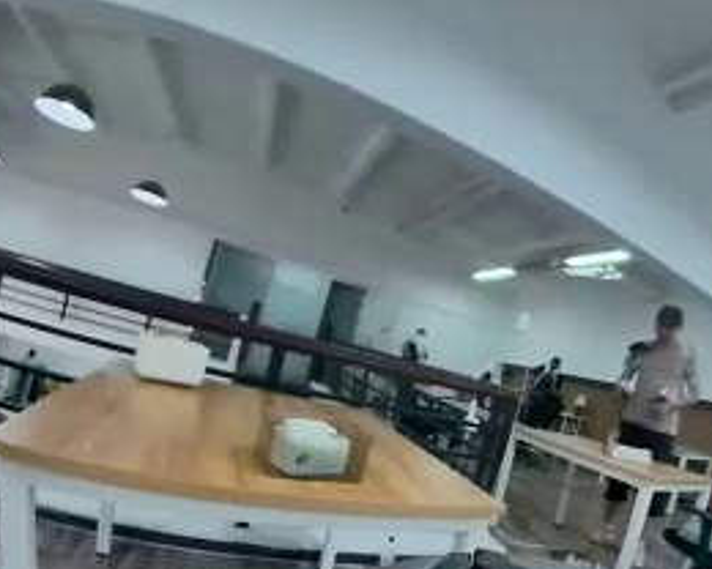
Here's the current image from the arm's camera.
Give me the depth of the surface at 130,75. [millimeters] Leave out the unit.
5207
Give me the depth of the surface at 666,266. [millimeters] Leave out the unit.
2508
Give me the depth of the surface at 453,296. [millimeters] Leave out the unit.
6608
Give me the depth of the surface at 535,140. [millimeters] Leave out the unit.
2269
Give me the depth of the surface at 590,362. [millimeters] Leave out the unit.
5535
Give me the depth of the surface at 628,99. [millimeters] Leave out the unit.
2524
